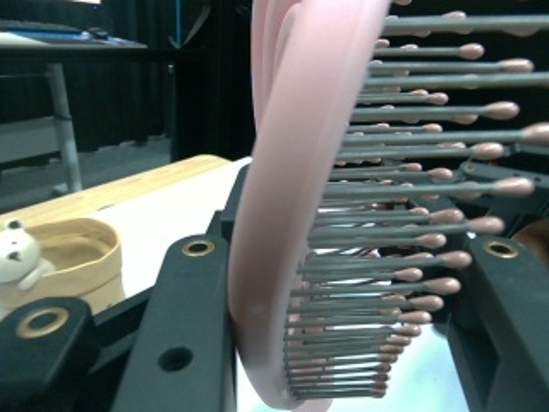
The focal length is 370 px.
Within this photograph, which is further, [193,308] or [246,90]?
[246,90]

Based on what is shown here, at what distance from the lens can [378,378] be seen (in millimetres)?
99

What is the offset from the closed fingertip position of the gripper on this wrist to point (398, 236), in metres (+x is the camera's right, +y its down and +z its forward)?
(0.006, 0.004, -0.039)

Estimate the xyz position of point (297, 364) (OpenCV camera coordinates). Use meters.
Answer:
(0.006, 0.039, 0.092)

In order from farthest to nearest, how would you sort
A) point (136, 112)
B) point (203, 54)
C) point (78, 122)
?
point (136, 112)
point (78, 122)
point (203, 54)

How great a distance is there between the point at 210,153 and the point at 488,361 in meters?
1.53

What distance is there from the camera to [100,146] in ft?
7.51

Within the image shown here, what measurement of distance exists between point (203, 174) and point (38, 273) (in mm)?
362

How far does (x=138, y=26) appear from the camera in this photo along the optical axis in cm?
223.5

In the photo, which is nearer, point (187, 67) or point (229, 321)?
point (229, 321)

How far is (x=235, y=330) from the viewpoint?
0.07 metres

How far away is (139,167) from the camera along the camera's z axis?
7.081 feet

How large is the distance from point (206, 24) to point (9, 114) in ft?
3.24

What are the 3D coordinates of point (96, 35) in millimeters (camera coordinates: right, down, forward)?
(-625, -604, 1362)

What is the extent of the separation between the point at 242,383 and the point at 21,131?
1.69m

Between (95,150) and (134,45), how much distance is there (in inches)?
46.23

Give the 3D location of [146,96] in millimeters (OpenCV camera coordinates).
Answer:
(-789, -678, 2380)

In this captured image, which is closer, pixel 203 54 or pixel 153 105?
pixel 203 54

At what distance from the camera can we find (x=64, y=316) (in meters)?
0.06

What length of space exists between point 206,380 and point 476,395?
54 millimetres

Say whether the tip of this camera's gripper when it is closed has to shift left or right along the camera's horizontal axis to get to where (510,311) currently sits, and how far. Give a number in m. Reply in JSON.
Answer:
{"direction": "right", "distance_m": 0.019}

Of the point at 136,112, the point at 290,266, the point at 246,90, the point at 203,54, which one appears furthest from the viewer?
the point at 136,112

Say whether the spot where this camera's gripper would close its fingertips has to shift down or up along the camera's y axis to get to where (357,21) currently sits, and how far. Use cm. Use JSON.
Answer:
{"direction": "up", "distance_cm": 2.6}

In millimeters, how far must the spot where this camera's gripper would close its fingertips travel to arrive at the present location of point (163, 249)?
305

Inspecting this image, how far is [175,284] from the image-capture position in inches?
2.67

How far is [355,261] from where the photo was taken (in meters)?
0.07

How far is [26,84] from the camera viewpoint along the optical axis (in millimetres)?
1682
